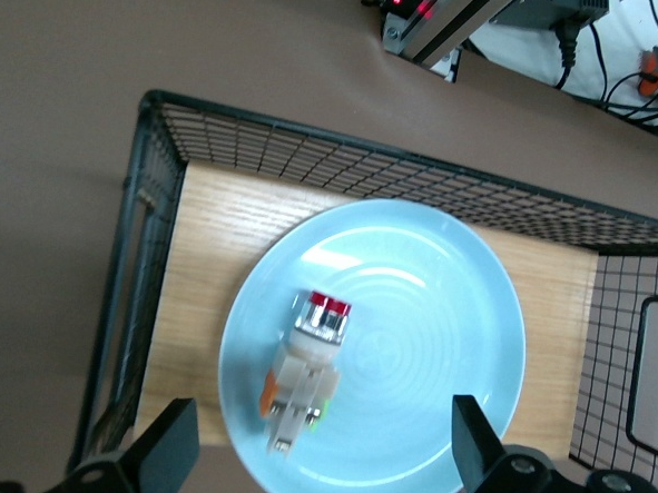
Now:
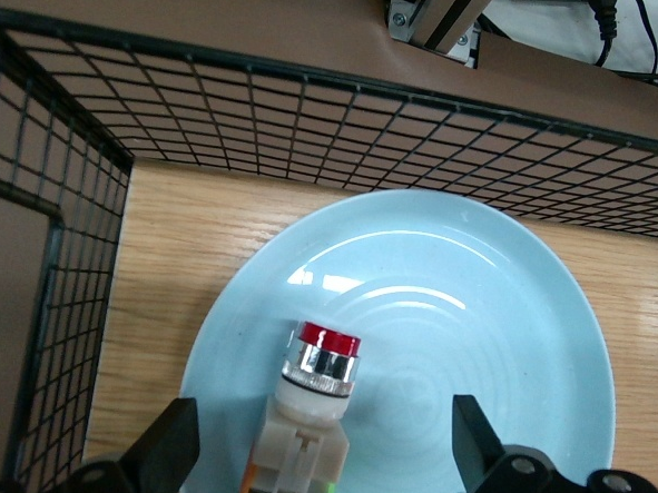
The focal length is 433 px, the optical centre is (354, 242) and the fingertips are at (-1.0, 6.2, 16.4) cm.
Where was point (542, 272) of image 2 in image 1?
[485, 266]
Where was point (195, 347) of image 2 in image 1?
[234, 305]
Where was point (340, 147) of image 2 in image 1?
[350, 171]
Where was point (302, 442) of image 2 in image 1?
[309, 372]
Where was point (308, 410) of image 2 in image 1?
[313, 351]
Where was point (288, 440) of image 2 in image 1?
[301, 370]
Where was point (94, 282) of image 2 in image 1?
[159, 251]
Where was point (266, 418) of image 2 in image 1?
[285, 355]
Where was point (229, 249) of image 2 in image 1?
[257, 233]
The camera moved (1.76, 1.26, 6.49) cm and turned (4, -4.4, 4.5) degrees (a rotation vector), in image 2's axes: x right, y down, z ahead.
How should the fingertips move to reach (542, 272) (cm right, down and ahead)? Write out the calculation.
In image 1: (485, 266)
Lens distortion: small, but there's too little parallax to triangulate reliably
Depth ≈ 20.3 cm
Right of the camera = (x - centre x) × depth / focal length = (542 - 354) × 20.3 / 433 = 8.8 cm
Down from the camera = (y - centre y) × depth / focal length = (272 - 242) × 20.3 / 433 = 1.4 cm
Offset = (right, down, depth) - fingertips = (8.8, 1.4, 20.3) - (-1.0, 6.2, 16.4) = (9.8, -4.8, 3.9) cm
If I closed now, would that point be between the fingertips? no
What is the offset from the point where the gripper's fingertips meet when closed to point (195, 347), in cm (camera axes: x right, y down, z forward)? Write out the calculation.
In image 1: (234, 305)
Lens distortion: small
Corrected for the turn = (234, 305) rotated by (-4, 4.4, -4.5) degrees = (274, 343)
Parallax in x = 274 - 195 = 79 px
Pixels from centre = 274 - 354 = -80 px
Depth = (focal length × move right - pixels from centre × move ahead) / parallax = (433 × 1.76 - (-80) × 6.49) / 79 = (762.08 - (-519.2)) / 79 = 1281.28 / 79 = 16.2 cm
Right of the camera = (x - centre x) × depth / focal length = (195 - 354) × 16.2 / 433 = -5.9 cm
Down from the camera = (y - centre y) × depth / focal length = (347 - 242) × 16.2 / 433 = 3.9 cm
Offset = (right, down, depth) - fingertips = (-5.9, 3.9, 16.2) - (-1.0, 6.2, 16.4) = (-4.9, -2.3, -0.2) cm
If I closed now, would that point be between the fingertips? no
